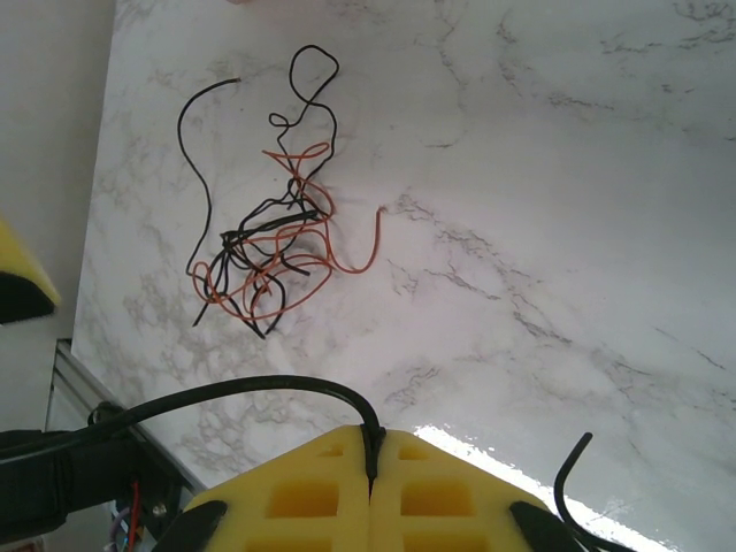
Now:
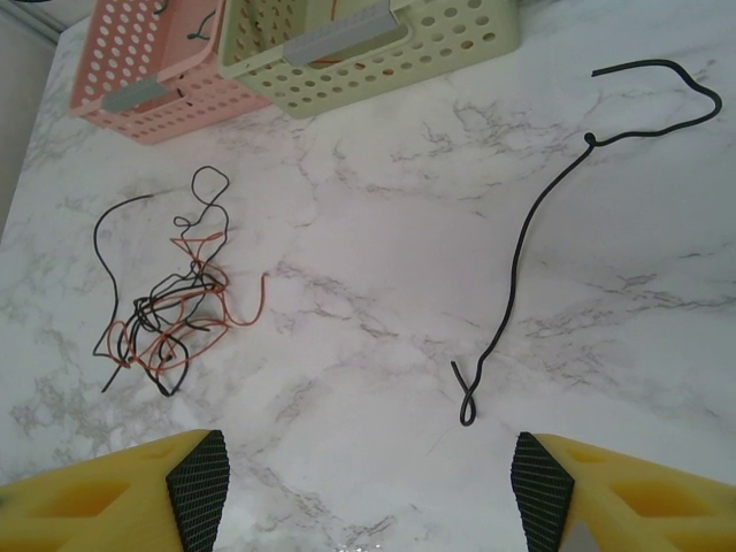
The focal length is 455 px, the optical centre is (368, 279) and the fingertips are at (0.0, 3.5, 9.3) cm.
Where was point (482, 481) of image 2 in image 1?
out of view
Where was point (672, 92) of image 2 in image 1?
out of view
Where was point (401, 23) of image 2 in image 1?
out of view
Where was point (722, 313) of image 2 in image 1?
out of view
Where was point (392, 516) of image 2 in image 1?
out of view
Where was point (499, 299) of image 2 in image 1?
out of view
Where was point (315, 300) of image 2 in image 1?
[449, 261]
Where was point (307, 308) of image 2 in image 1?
[437, 269]
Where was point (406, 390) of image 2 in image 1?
[574, 424]
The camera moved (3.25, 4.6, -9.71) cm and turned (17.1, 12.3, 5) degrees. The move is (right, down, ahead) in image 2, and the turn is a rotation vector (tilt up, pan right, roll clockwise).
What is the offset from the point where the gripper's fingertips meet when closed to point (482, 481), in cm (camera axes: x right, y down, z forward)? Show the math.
Same point in image 1: out of view, so can't triangulate
Estimated depth ≈ 24.9 cm
Right of the camera = (x - centre x) * depth / focal length = (482 - 368) * 24.9 / 455 = 6.2 cm
Down from the camera = (y - centre y) * depth / focal length = (481 - 279) * 24.9 / 455 = 11.1 cm
Offset = (right, down, depth) - fingertips = (6.2, 11.1, 24.9) - (0.0, 3.5, 9.3) = (6.2, 7.6, 15.6) cm
Would the fingertips close on that exact spot? no
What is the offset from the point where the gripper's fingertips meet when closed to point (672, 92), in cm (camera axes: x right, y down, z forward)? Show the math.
Same point in image 1: out of view, so can't triangulate
Estimated depth ≈ 25.0 cm
Right of the camera ≈ 16.9 cm
Down from the camera ≈ -10.4 cm
Offset = (right, down, depth) - fingertips = (16.9, -10.4, 25.0) - (0.0, 3.5, 9.3) = (16.9, -13.9, 15.7) cm
Would the fingertips close on that exact spot? no
